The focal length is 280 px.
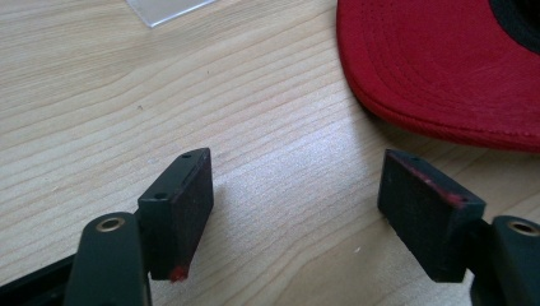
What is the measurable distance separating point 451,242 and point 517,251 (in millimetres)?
16

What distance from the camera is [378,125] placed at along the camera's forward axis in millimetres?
172

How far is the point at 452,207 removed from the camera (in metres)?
0.07

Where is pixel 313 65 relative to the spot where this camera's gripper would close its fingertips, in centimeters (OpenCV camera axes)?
(2.0, -6.7, 7.4)

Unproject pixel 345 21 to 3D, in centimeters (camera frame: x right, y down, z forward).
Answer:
(5.4, -9.5, 19.7)

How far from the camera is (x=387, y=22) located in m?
0.19

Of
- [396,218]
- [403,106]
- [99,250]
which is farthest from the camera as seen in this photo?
[403,106]

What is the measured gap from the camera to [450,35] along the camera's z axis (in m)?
0.19

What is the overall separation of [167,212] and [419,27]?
206 millimetres

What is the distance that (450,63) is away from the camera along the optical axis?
17.8 cm

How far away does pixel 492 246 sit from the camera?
0.07 meters

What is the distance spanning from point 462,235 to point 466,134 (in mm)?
87

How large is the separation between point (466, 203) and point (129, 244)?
0.274ft

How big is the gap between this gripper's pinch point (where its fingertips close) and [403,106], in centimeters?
8.8

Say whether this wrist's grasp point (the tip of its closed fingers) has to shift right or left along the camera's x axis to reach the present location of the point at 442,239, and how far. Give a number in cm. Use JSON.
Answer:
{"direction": "right", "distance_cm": 4.0}

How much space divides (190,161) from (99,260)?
0.137 feet

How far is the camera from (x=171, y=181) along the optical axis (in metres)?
0.08

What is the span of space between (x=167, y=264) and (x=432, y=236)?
0.08 m

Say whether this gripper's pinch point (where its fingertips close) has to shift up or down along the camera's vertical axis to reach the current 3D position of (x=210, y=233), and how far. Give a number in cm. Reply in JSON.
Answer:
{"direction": "down", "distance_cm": 3.2}

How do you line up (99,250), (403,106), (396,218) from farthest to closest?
(403,106) > (396,218) > (99,250)

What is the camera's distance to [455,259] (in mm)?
78

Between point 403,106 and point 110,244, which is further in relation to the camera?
point 403,106

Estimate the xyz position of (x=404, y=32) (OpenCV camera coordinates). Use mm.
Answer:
(92, -83, 189)

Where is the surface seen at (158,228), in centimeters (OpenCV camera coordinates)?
(-2.9, 1.9, 7.1)

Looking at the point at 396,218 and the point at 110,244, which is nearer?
the point at 110,244

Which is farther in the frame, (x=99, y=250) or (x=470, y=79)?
(x=470, y=79)

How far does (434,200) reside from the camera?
0.08 m
